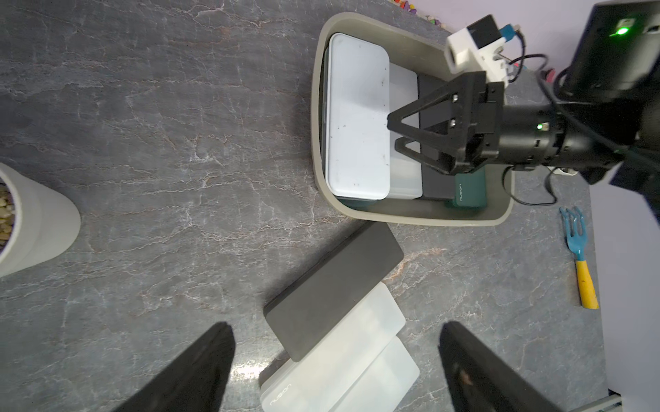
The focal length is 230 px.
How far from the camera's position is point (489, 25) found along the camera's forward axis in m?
0.21

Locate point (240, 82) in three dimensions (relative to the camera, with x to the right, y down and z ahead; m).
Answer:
(-0.120, -0.150, 0.306)

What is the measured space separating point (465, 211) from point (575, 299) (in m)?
0.42

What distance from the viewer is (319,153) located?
272 mm

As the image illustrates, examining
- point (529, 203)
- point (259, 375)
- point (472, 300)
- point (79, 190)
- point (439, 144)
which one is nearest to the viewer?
point (439, 144)

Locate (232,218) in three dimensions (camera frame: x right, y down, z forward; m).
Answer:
(-0.121, 0.018, 0.285)

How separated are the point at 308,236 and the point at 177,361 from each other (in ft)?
0.81

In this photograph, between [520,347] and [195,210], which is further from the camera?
[520,347]

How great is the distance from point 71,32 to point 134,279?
25.7cm

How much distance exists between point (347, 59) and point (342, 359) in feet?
1.19

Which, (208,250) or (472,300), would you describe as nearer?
(208,250)

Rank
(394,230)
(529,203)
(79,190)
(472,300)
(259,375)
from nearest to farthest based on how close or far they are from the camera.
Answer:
(79,190) → (259,375) → (394,230) → (472,300) → (529,203)

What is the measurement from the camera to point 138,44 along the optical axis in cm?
26.8

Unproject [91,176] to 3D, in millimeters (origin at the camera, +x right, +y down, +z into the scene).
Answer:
(-250, -26, 241)

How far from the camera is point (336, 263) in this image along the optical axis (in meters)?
0.30

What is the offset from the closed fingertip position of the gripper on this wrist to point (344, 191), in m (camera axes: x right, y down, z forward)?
(0.016, -0.064, 0.187)

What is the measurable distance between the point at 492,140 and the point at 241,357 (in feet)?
1.12

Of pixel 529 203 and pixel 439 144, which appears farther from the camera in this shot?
pixel 529 203

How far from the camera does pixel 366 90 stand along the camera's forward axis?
307 millimetres

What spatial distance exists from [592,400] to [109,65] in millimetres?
1039

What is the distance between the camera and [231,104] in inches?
11.78

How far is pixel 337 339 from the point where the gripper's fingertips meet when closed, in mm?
225

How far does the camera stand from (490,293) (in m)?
0.44

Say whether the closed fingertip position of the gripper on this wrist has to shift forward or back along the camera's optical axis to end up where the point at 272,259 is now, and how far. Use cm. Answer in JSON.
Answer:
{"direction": "forward", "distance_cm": 20.2}

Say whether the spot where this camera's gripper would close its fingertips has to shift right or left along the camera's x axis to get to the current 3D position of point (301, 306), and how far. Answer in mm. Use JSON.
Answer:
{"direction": "left", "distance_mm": 36}

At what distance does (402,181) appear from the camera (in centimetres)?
34.6

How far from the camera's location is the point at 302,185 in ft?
1.06
